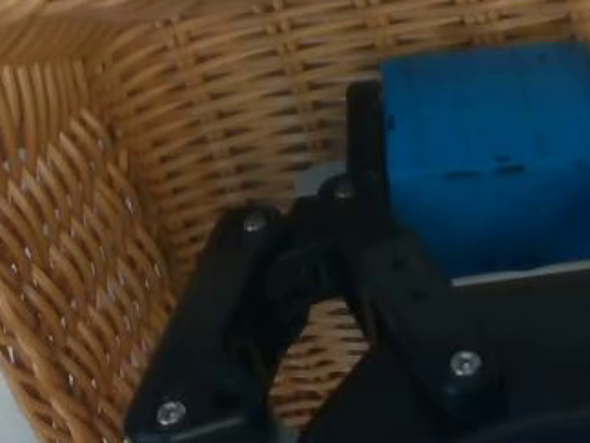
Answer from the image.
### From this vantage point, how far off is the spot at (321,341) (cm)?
33.3 cm

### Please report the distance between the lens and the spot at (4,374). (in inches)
11.3 in

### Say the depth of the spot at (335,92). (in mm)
292 mm

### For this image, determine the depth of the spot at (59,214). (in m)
0.291 m

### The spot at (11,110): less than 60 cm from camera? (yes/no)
yes

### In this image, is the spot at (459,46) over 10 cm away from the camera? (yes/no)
yes

